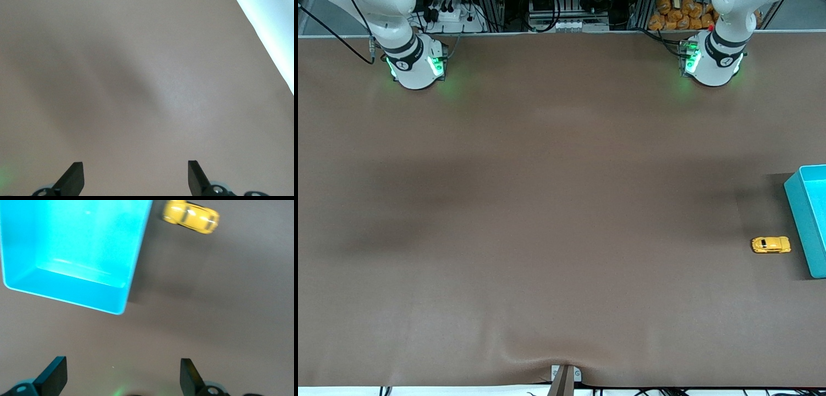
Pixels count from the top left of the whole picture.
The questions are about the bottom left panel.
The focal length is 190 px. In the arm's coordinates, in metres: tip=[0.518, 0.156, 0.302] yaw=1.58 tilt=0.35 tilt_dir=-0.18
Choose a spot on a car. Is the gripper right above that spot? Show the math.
Car: pixel (191, 216)
Going straight down, the gripper lands at: (140, 267)
Error right in the picture ≈ 0.099 m
Error up in the picture ≈ 0.109 m
Picture right, in the arm's axes = (cos(yaw), sin(yaw)) = (cos(1.58), sin(1.58)) = (-0.009, 1.000)
Picture up, in the arm's axes = (-sin(yaw), cos(yaw)) = (-1.000, -0.009)
Move = error right × picture right + error up × picture up = 0.099 × (-0.009, 1.000) + 0.109 × (-1.000, -0.009) = (-0.110, 0.098) m
New position = tip + move = (0.518, 0.156) + (-0.110, 0.098) = (0.408, 0.254) m
Distance to move = √((-0.110)² + 0.098²) = 0.147 m
Lined up (within 0.02 m)? 0.147 ≥ 0.02, so no
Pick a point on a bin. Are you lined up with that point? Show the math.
Bin: pixel (70, 281)
Going straight down, the gripper lands at: (140, 267)
Error right in the picture ≈ -0.161 m
Error up in the picture ≈ -0.029 m
Picture right, in the arm's axes = (cos(yaw), sin(yaw)) = (cos(1.58), sin(1.58)) = (-0.009, 1.000)
Picture up, in the arm's axes = (-sin(yaw), cos(yaw)) = (-1.000, -0.009)
Move = error right × picture right + error up × picture up = -0.161 × (-0.009, 1.000) + (-0.029) × (-1.000, -0.009) = (0.030, -0.161) m
New position = tip + move = (0.518, 0.156) + (0.030, -0.161) = (0.548, -0.005) m
Distance to move = √(0.030² + (-0.161)²) = 0.164 m
Lined up (within 0.02 m)? 0.164 ≥ 0.02, so no
